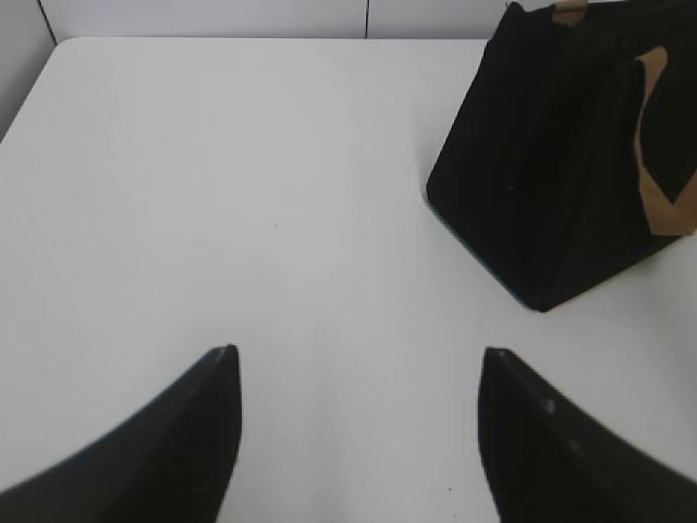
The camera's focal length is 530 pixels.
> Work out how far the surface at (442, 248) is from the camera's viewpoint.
About 45.1 centimeters.
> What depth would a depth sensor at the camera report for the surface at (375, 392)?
About 35.6 centimeters.
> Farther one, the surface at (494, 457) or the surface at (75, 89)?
The surface at (75, 89).
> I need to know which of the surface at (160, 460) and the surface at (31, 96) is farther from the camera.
The surface at (31, 96).
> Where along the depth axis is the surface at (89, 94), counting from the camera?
About 57.9 centimeters.
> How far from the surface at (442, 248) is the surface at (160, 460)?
About 39.0 centimeters.
